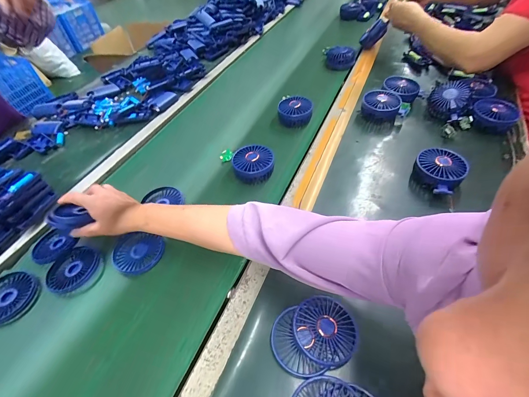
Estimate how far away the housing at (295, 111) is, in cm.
70.7
